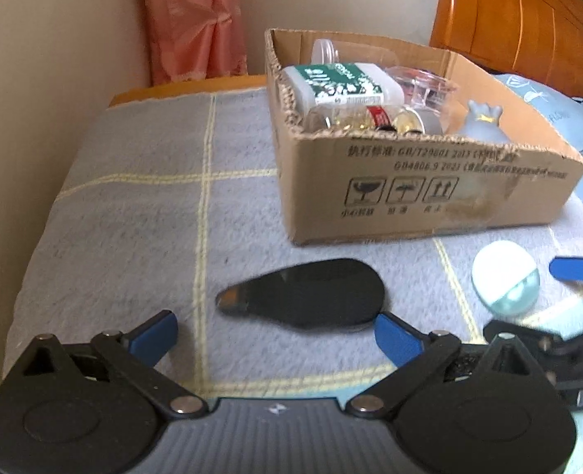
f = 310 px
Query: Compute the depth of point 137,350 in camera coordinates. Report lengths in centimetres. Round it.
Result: 9
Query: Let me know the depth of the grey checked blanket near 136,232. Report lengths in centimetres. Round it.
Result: 18
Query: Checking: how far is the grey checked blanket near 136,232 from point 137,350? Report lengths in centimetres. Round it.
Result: 10
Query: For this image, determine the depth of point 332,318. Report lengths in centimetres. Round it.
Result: 14
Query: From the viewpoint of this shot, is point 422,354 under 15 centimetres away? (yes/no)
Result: yes
